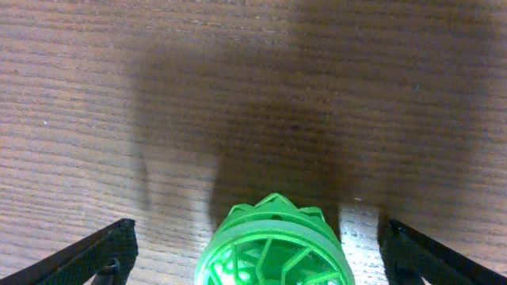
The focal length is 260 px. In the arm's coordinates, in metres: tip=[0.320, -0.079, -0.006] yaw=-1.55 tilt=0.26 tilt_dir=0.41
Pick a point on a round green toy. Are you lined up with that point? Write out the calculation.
Round green toy: at (273, 248)
Where the gripper would land: (252, 233)
Offset right in the picture ≈ 0.008 m
Offset up in the picture ≈ 0.007 m, after correcting for the viewing angle (in raw pixels, the point is below the landing spot)
Picture right, in the arm's axes = (cos(yaw), sin(yaw)) = (cos(-1.55), sin(-1.55)) = (0.021, -1.000)
Picture up, in the arm's axes = (-sin(yaw), cos(yaw)) = (1.000, 0.021)
Move = offset right * picture right + offset up * picture up = 0.008 * (0.021, -1.000) + 0.007 * (1.000, 0.021) = (0.007, -0.008) m
Target = tip + move = (0.320, -0.079) + (0.007, -0.008) = (0.327, -0.087) m
Length of the move = sqrt(0.007^2 + (-0.008)^2) = 0.011 m
Lined up (within 0.02 m)? 0.011 < 0.02, so yes
